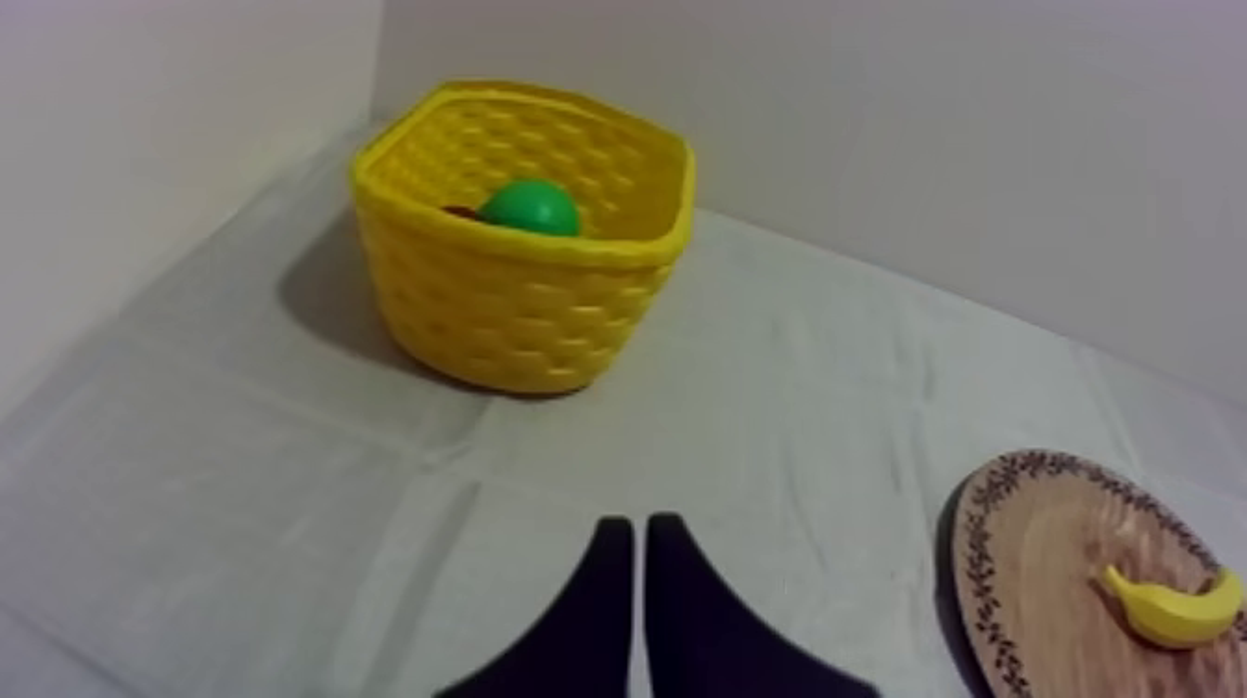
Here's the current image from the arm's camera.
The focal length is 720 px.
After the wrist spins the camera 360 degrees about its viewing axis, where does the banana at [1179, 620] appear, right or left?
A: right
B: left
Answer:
A
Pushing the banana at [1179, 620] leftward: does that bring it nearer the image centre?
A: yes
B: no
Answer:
A
